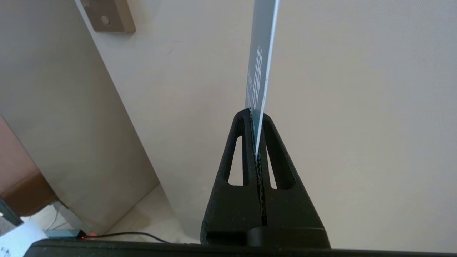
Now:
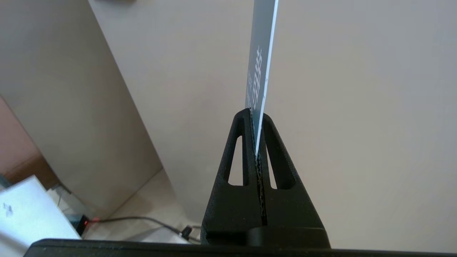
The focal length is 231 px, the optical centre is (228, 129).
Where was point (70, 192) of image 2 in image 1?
[67, 208]
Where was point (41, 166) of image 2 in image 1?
[40, 183]
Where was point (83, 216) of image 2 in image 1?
[80, 231]
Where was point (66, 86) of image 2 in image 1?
[66, 103]
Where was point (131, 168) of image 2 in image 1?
[129, 182]
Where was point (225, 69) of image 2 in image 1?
[221, 97]
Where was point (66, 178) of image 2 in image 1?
[64, 194]
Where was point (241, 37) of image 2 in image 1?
[237, 69]
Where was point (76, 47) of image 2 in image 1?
[77, 66]
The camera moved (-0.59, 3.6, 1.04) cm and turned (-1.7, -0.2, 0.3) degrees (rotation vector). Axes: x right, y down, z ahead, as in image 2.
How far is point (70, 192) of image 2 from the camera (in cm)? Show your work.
In image 1: (67, 208)
Lens distortion: small
Without the rotation = (67, 208) rotated by (1.7, 0.2, -0.3) degrees = (70, 201)
Shift in y = 201 − 192 = 9 px, too small to triangulate
Depth ≈ 84.9 cm
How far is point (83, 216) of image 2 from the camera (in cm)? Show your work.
In image 1: (80, 231)
Lens distortion: small
Without the rotation = (80, 231) rotated by (1.7, 0.2, -0.3) degrees = (83, 223)
Shift in y = 223 − 216 = 7 px, too small to triangulate
Depth ≈ 96.1 cm
